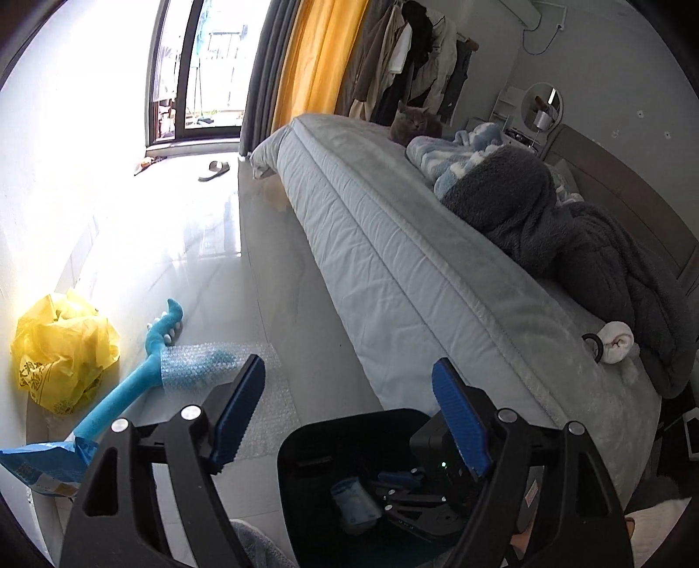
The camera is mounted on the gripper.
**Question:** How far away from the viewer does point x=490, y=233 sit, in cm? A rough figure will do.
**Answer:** 37 centimetres

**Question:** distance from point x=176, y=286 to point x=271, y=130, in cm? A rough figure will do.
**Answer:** 125 centimetres

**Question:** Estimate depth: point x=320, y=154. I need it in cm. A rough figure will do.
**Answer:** 65 centimetres

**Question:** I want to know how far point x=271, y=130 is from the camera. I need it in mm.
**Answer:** 1455 millimetres

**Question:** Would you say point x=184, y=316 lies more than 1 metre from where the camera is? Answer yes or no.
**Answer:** no

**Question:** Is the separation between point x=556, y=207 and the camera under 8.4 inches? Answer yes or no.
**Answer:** no

